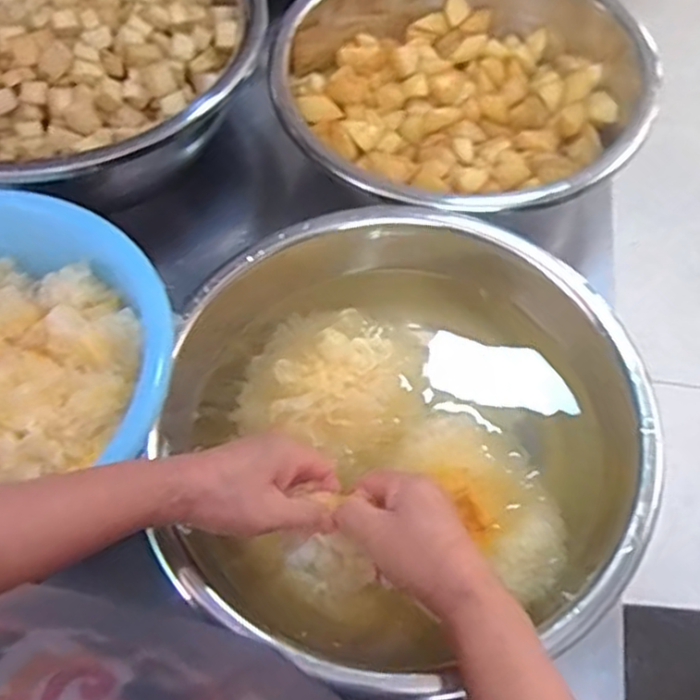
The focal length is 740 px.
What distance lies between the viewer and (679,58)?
6.701 feet

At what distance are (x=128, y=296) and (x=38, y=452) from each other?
5.69 inches

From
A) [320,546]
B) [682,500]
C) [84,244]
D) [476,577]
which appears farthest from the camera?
[682,500]

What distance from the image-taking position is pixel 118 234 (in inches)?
24.39

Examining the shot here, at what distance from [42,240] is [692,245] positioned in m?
1.537

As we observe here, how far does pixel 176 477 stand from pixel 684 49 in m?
2.141

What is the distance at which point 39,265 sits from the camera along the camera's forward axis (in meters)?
0.654

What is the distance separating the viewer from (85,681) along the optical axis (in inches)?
10.35

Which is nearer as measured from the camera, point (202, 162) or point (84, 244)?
point (84, 244)

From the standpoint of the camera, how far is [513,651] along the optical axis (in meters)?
0.398

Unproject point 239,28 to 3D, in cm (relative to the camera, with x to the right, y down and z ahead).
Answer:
(-11.8, -34.2, 78.3)

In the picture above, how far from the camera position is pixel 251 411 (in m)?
0.619

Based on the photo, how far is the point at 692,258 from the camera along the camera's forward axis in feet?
5.603

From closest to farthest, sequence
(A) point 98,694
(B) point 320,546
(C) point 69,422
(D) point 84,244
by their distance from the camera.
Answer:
1. (A) point 98,694
2. (B) point 320,546
3. (C) point 69,422
4. (D) point 84,244

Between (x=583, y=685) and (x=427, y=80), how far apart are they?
0.627m

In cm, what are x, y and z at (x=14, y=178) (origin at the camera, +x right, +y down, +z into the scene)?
(-28.7, -14.7, 63.5)

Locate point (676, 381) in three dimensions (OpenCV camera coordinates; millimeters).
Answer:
(692, 67, 1546)

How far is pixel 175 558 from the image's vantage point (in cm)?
58.3

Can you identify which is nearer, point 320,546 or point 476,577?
point 476,577

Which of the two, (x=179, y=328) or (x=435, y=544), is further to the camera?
(x=179, y=328)

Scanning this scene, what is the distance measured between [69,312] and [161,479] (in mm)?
213

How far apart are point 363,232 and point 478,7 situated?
403 mm

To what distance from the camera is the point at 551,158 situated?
763 millimetres
